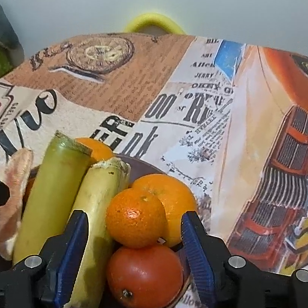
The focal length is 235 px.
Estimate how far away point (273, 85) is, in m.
0.290
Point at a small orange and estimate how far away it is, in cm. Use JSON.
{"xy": [136, 220], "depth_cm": 13.3}
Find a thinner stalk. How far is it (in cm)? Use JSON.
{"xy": [98, 216], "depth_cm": 15.1}
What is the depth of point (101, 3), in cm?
101.7
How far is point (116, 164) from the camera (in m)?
0.173
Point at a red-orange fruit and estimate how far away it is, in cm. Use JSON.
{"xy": [144, 277], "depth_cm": 12.5}
